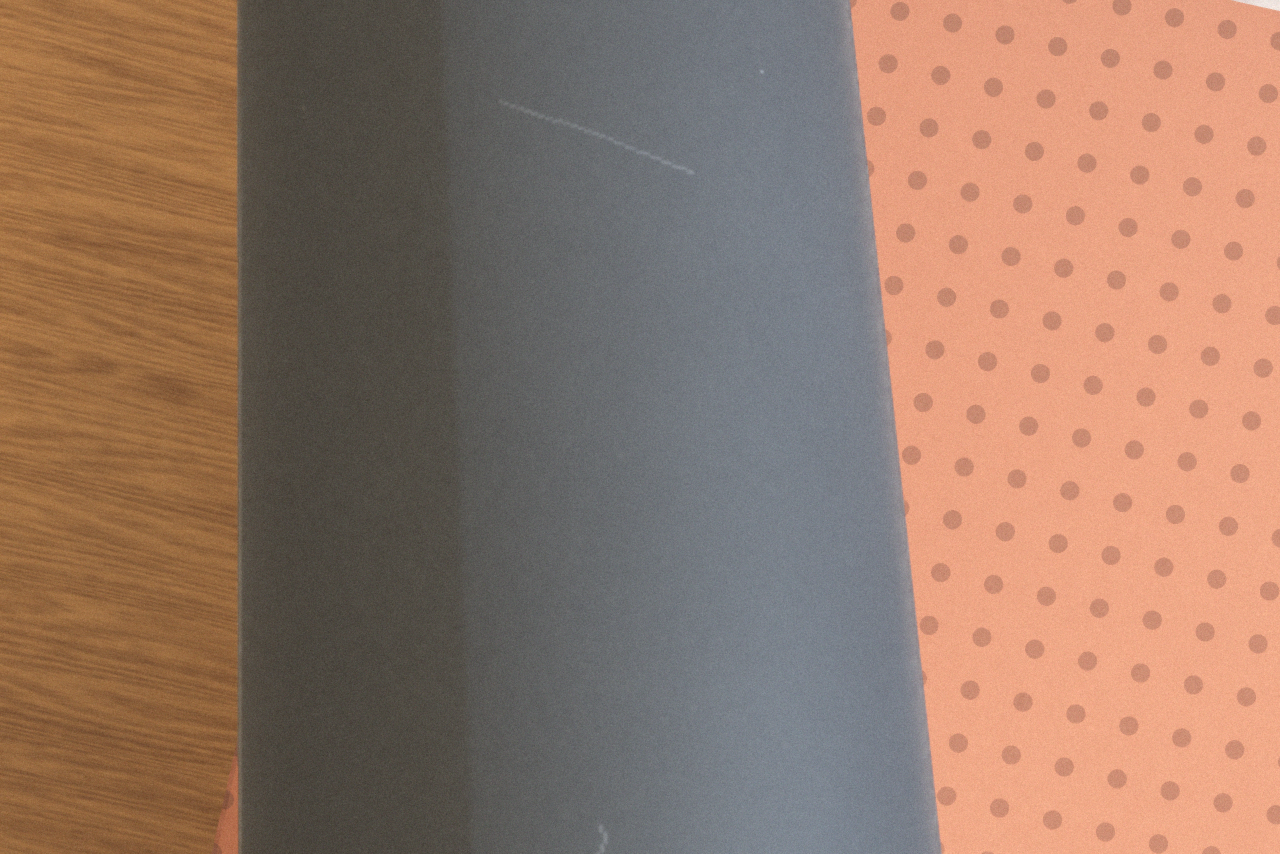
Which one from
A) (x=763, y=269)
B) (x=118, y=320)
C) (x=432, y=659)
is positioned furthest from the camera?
(x=118, y=320)

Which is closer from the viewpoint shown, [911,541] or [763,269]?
[763,269]

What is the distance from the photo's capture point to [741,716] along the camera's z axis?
0.264 m

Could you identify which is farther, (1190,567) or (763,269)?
(1190,567)

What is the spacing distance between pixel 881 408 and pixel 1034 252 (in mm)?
667

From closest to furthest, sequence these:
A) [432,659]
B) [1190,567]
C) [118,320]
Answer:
[432,659] → [1190,567] → [118,320]

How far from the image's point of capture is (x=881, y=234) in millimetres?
957

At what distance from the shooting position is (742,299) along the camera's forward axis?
284 millimetres

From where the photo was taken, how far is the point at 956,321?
0.957 meters

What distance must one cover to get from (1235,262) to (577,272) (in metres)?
0.714

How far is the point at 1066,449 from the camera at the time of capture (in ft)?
3.135

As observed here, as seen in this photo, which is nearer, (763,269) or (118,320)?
(763,269)

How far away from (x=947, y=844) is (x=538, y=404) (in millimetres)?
706

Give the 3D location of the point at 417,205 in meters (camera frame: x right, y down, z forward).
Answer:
(-0.024, -0.024, 0.285)

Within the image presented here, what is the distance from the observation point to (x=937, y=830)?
0.955ft

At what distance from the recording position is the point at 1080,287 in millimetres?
957

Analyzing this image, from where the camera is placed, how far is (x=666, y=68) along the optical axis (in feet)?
0.958

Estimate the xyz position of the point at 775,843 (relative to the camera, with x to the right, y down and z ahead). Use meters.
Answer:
(0.013, 0.041, 0.260)

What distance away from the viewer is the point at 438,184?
285mm

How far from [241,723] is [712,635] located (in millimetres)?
57

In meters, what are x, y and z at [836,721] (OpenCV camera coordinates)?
(0.020, 0.030, 0.271)

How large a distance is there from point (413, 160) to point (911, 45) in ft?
2.266

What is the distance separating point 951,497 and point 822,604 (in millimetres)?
686
